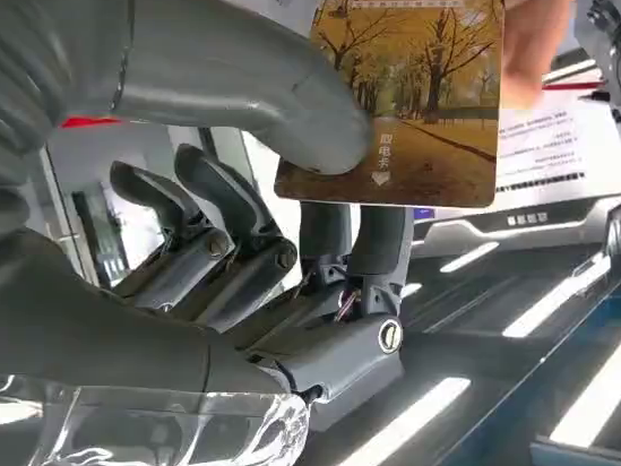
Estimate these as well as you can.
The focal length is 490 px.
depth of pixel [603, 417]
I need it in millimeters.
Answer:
It's 2305 mm away.
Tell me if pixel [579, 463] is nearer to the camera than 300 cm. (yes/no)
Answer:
Yes.
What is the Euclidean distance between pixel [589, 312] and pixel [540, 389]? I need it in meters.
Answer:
Roughly 0.880 m.
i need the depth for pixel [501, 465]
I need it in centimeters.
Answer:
Roughly 234.8 cm from the viewpoint.
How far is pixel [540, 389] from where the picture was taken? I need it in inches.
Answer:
I'd say 116.3 in.
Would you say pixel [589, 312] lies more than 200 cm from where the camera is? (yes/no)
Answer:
Yes.
